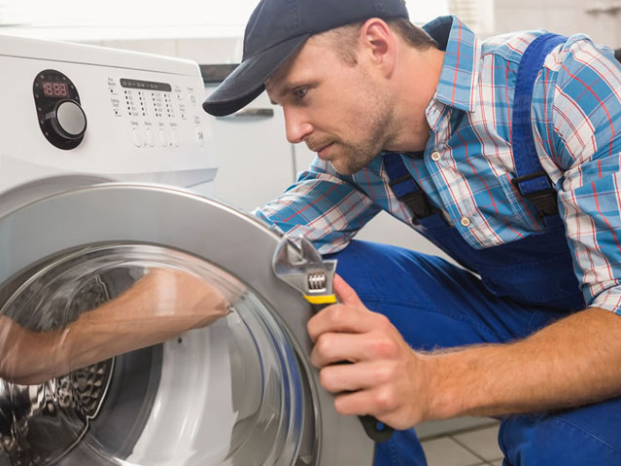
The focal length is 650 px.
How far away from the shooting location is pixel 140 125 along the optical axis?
0.74 metres

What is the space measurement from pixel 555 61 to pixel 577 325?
13.0 inches

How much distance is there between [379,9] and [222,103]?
0.88 ft

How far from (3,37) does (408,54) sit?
1.83 feet

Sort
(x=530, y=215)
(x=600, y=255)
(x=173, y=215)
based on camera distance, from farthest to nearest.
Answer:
(x=530, y=215) → (x=600, y=255) → (x=173, y=215)

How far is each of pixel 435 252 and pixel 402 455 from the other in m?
0.79

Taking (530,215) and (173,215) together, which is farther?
(530,215)

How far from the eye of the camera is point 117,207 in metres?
0.55

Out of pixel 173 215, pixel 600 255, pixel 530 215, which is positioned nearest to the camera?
pixel 173 215

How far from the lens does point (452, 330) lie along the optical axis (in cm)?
102

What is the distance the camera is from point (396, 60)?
3.13 feet

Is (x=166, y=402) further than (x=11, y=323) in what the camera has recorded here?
Yes

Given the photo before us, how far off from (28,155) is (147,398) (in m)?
0.32

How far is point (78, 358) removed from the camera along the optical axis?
0.70m

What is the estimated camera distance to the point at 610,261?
0.74 m

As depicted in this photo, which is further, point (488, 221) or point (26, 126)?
point (488, 221)

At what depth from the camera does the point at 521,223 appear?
3.01 ft

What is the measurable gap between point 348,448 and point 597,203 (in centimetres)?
40

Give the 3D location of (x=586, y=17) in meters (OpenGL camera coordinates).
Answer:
(0.94, 0.74, -2.26)

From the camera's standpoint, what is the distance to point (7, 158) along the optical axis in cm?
61

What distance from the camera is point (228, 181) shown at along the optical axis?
144 centimetres

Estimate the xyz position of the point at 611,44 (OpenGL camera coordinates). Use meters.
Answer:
(1.04, 0.65, -2.29)

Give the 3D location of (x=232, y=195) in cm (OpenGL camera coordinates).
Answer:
(-17, 8, -145)
